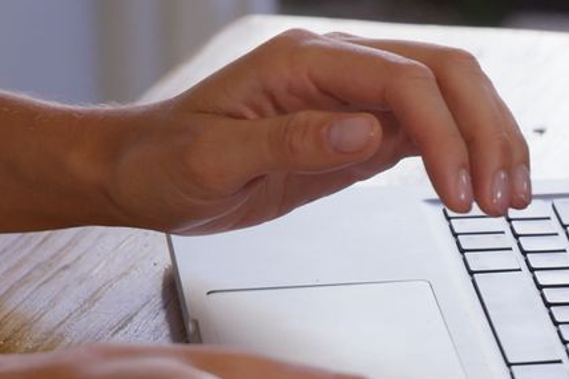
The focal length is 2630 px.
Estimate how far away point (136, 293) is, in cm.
94.9
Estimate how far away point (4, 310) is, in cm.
93.5
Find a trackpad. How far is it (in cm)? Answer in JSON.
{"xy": [343, 330], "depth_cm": 87.8}
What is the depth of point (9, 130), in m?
0.94
